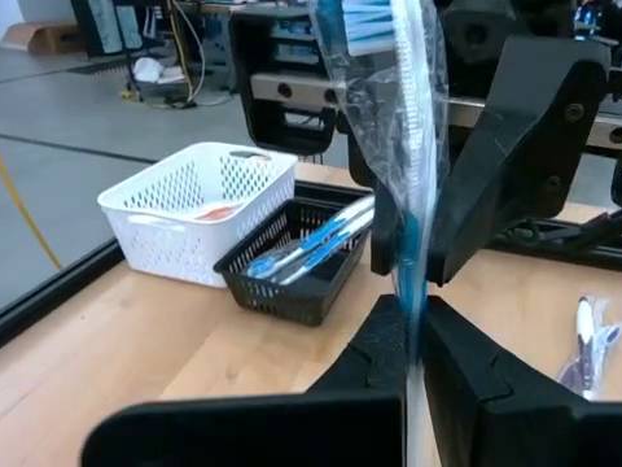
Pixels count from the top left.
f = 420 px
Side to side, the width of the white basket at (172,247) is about 155 millimetres.
